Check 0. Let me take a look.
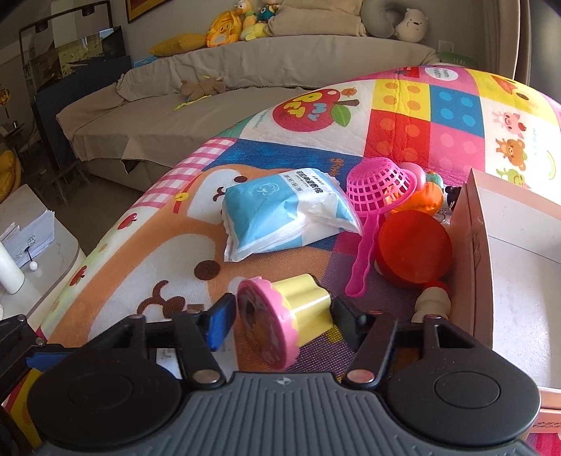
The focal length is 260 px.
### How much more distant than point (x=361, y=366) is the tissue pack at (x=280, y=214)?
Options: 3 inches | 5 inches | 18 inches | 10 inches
5 inches

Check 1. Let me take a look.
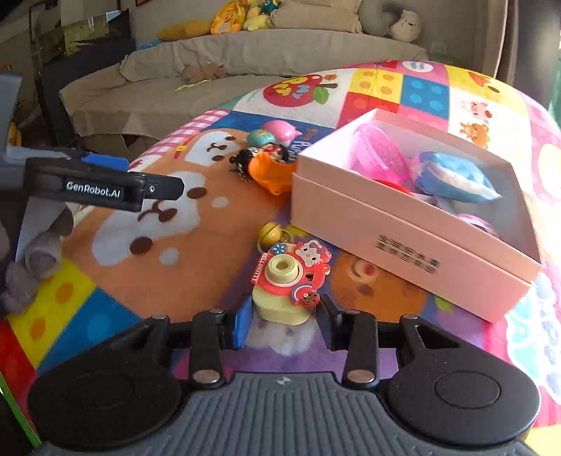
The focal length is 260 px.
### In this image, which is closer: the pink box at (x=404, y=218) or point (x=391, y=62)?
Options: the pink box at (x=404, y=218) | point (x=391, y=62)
the pink box at (x=404, y=218)

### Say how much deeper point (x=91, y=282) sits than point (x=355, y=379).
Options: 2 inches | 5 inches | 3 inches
5 inches

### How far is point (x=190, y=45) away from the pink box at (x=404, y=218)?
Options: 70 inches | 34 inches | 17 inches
70 inches

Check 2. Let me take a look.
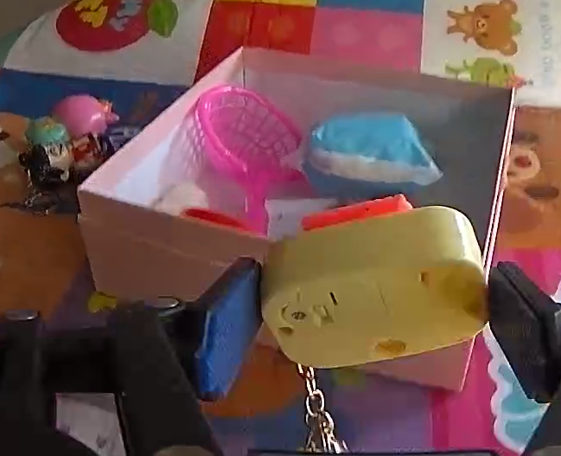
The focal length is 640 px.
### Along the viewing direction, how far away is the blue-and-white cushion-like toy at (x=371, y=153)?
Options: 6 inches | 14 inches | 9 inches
14 inches

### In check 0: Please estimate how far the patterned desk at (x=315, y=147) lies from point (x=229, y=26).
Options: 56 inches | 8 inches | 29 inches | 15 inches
56 inches

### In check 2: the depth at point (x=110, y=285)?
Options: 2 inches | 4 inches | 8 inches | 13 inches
13 inches

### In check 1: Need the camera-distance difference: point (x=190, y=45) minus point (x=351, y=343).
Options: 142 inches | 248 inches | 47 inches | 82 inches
47 inches

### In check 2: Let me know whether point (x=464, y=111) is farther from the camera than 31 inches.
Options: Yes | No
No

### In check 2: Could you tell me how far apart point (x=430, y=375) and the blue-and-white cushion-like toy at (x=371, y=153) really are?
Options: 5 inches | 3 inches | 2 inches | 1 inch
5 inches

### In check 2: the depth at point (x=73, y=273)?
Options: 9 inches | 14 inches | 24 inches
14 inches

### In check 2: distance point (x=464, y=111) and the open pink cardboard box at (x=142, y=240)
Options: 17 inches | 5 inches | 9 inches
9 inches

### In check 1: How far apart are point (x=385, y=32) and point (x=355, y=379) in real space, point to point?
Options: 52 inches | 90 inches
52 inches

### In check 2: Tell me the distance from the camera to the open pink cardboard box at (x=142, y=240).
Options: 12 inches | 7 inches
12 inches

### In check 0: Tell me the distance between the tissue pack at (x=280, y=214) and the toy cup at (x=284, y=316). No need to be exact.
4 inches

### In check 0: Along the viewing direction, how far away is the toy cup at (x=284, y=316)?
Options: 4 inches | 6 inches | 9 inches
4 inches

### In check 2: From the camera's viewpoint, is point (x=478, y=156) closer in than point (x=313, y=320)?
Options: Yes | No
No

